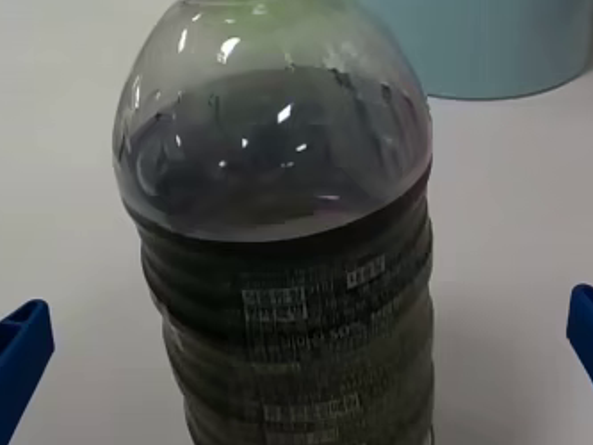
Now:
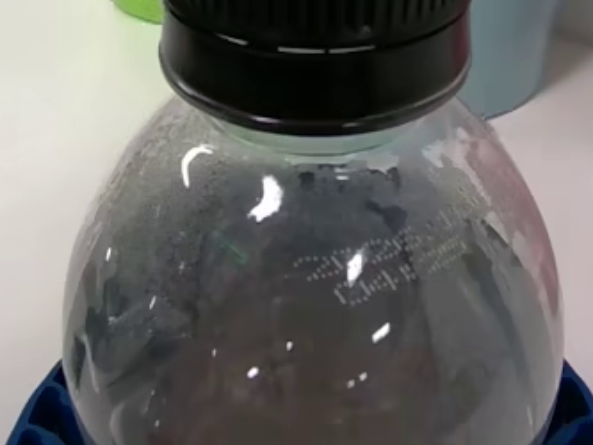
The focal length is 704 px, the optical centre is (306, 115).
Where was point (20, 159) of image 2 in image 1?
hidden
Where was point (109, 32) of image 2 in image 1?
hidden
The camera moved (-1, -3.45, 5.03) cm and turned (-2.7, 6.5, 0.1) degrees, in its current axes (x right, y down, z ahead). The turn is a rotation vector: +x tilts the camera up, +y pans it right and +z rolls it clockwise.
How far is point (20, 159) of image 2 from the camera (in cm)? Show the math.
Same point in image 1: hidden, so can't triangulate
Depth ≈ 34.8 cm
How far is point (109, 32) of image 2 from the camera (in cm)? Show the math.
Same point in image 1: hidden, so can't triangulate
Depth ≈ 46.6 cm
